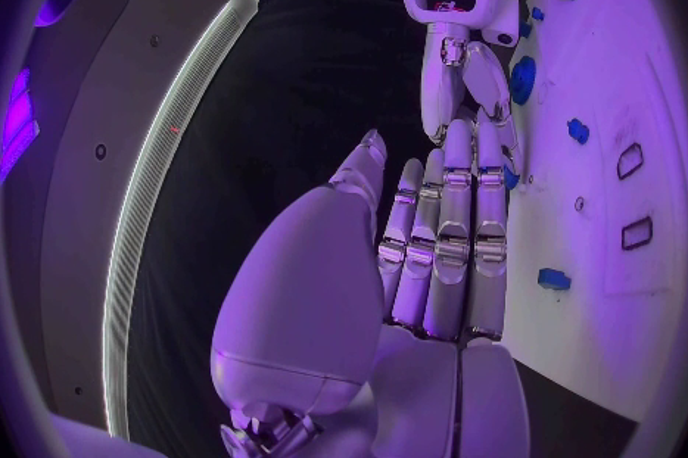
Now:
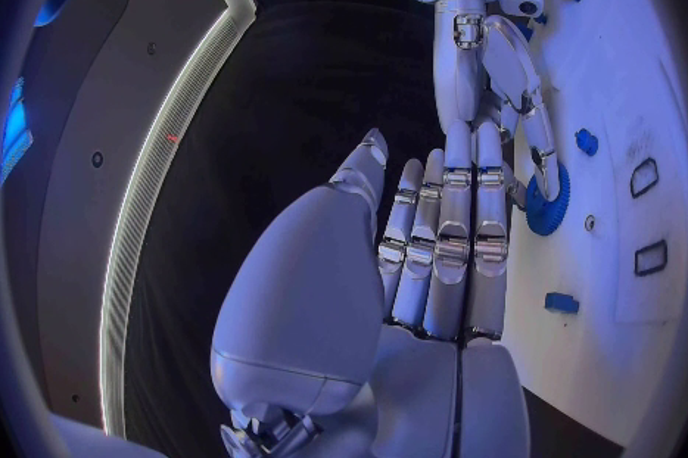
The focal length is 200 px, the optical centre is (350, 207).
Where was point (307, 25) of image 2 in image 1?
[309, 18]
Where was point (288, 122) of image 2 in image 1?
[290, 114]
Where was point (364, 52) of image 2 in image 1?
[365, 45]
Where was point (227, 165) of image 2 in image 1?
[230, 156]
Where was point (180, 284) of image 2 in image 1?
[183, 273]
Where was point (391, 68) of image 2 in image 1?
[391, 62]
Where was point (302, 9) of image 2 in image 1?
[304, 2]
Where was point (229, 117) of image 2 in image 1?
[231, 108]
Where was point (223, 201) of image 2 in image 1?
[225, 190]
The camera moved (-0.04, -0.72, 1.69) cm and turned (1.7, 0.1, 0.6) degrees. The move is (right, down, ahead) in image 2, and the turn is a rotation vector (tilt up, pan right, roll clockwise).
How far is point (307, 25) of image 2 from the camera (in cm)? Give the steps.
Same point in image 1: (309, 18)
Lens distortion: too large to triangulate
Depth by eye ≈ 90.3 cm
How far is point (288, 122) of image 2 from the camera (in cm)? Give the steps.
Same point in image 1: (290, 114)
Lens distortion: too large to triangulate
Depth by eye ≈ 73.7 cm
